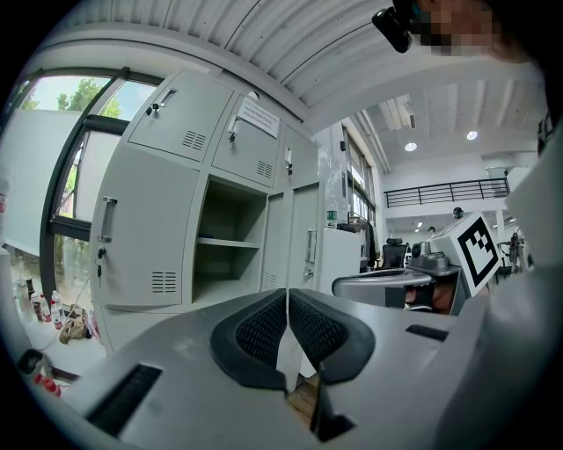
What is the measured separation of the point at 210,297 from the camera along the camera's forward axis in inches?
16.22

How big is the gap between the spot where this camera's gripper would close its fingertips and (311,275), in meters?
0.26

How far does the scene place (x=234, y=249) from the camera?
76.7 cm

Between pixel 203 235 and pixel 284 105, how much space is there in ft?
5.42

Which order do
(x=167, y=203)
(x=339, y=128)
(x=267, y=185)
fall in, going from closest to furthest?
(x=167, y=203), (x=267, y=185), (x=339, y=128)

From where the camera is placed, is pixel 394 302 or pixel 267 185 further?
pixel 267 185

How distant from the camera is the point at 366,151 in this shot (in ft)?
13.61

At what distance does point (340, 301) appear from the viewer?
74 mm

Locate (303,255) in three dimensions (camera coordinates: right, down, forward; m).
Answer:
(0.057, 0.091, 0.380)

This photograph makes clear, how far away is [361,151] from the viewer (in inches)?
166.93

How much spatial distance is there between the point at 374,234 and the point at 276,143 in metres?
2.43

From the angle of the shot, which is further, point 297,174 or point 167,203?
point 297,174

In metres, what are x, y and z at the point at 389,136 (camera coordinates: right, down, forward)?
(3.845, -3.200, 3.546)

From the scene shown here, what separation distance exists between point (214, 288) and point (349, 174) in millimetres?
3601

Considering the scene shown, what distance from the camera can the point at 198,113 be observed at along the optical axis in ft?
1.15

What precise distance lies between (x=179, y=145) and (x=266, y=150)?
0.35m

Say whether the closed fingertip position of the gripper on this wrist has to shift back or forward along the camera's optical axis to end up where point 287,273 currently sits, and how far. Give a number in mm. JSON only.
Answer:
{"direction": "forward", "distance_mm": 293}

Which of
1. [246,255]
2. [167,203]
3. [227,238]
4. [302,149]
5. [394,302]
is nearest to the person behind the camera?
[394,302]

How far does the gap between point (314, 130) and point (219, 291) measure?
6.451ft

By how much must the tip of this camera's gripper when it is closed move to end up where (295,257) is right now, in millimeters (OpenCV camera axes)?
(28, 51, 294)

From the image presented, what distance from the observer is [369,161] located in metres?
4.63

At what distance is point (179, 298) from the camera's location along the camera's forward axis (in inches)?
12.02

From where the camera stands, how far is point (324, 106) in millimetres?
1266

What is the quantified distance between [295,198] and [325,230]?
36.5cm

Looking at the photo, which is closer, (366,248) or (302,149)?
(302,149)

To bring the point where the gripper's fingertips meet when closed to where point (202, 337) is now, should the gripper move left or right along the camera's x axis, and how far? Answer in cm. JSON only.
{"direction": "left", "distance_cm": 4.4}

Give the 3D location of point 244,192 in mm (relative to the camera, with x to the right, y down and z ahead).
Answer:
(-167, -134, 543)
